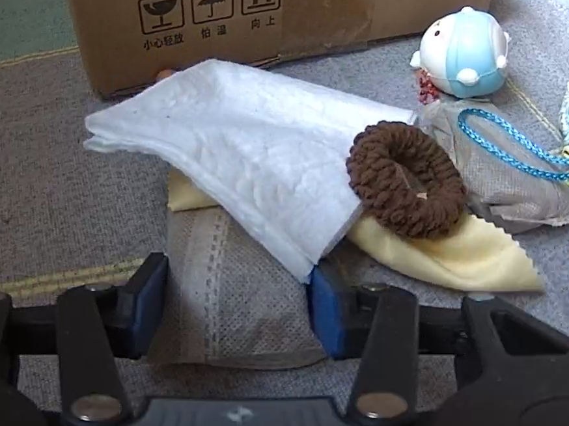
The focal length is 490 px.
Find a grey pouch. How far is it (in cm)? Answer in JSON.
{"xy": [235, 307], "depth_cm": 13.2}
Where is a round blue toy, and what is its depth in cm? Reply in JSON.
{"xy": [463, 54], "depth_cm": 21.5}
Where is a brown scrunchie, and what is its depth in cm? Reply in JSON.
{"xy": [390, 157], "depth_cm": 15.7}
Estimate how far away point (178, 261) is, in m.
0.14
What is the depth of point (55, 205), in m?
0.19
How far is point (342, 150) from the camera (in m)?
0.17
